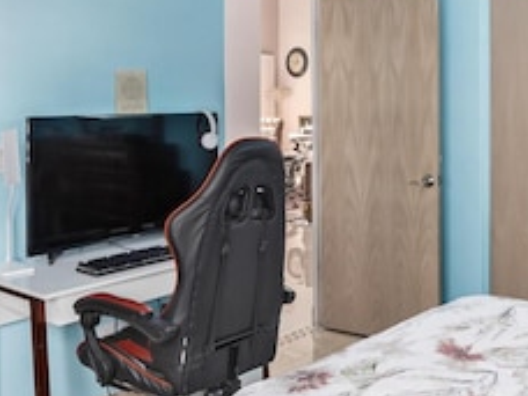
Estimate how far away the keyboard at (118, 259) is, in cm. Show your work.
Opposite edges: (77, 271), (170, 250)
Physical size ≈ 36.0 cm
Size in the image = √((170 - 77)² + (271 - 250)²) = 95 px
Focal length ≈ 710 px
Distance from the camera = focal length · physical size / size in the image = 710 · 36.0 / 95 = 269.1 cm
